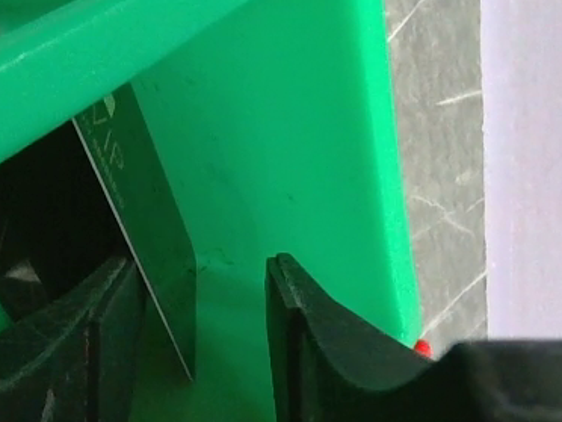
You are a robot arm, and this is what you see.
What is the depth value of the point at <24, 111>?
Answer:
Approx. 62 mm.
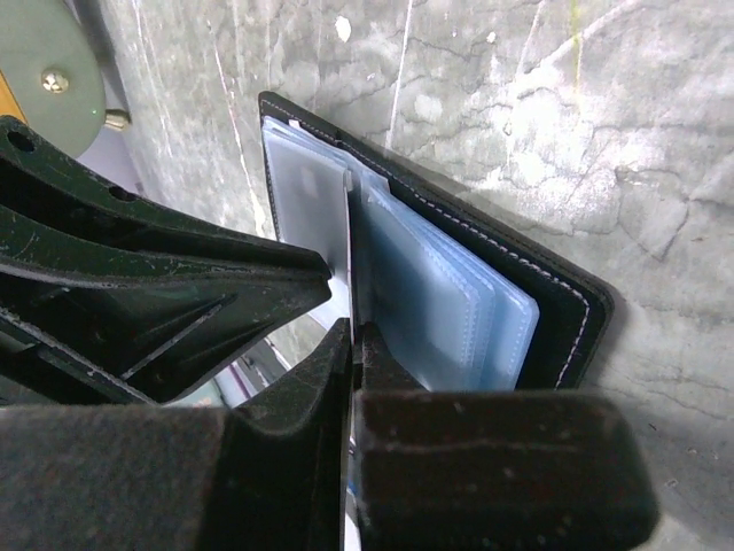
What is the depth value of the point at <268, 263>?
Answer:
Approx. 174 mm.
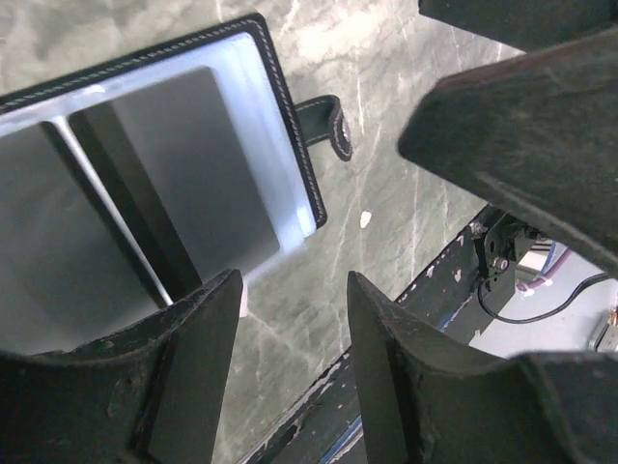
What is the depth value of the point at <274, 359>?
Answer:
Approx. 213 mm.
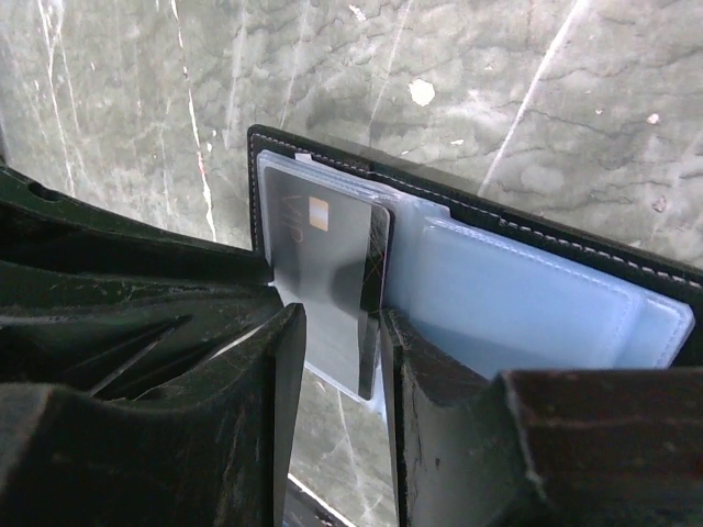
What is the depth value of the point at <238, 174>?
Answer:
Approx. 185 mm.
